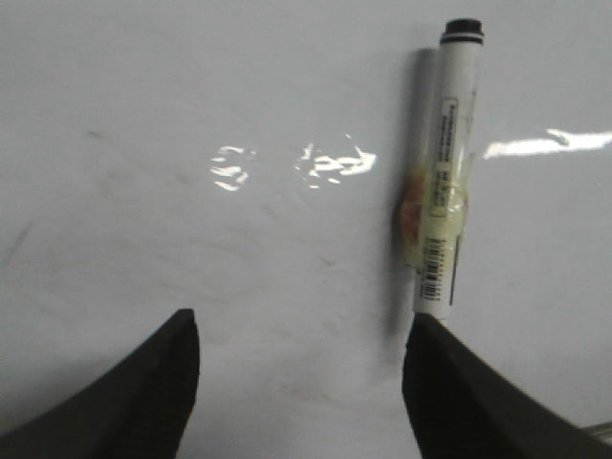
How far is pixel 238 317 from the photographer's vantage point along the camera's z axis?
0.191 meters

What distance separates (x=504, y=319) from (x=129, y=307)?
0.169 metres

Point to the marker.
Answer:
(444, 173)

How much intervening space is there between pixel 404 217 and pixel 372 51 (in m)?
0.066

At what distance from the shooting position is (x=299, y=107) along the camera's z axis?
17.9 cm

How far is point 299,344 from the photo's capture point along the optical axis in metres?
0.200

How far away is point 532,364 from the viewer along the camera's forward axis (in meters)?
0.238

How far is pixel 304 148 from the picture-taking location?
0.600 feet

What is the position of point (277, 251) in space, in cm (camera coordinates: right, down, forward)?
(-1.2, 1.7, 18.9)

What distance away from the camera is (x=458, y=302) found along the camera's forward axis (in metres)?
0.218

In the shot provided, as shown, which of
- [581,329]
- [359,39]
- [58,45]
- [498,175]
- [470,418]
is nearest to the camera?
[470,418]

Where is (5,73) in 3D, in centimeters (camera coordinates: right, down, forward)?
(-9.7, -4.4, 15.3)

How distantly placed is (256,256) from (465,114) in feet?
0.311

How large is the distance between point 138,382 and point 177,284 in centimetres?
10.5

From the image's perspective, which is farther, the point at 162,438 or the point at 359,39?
the point at 359,39

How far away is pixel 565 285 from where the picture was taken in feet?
0.763

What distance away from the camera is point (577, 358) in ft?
0.802

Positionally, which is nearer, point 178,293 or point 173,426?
point 173,426
